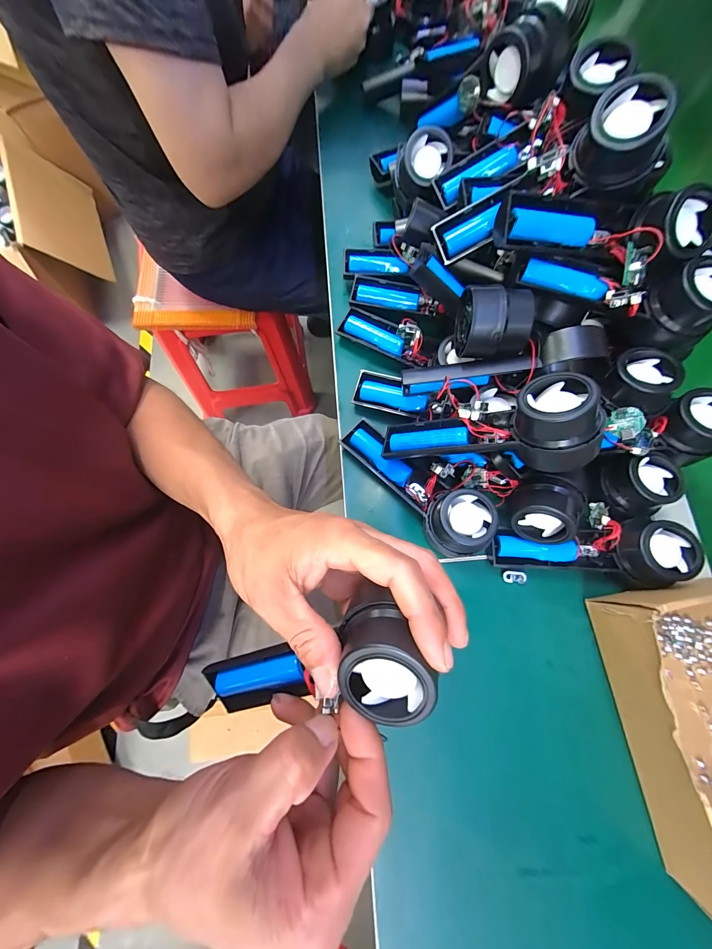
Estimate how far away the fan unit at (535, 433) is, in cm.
26.4
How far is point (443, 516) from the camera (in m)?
0.278
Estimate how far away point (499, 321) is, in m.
0.247
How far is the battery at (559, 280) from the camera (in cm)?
26.0
